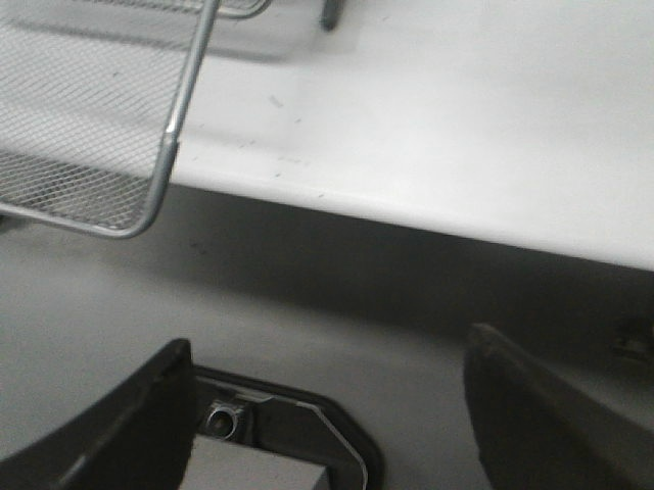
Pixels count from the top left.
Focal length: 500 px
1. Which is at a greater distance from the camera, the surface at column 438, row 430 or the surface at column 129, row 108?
the surface at column 438, row 430
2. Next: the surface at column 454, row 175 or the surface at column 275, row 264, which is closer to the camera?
the surface at column 454, row 175
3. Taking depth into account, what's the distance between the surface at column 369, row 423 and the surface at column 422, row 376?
14.0 cm
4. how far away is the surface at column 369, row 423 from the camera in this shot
100.0 cm
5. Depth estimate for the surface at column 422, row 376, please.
100.3 cm
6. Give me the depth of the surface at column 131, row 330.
112.2 cm
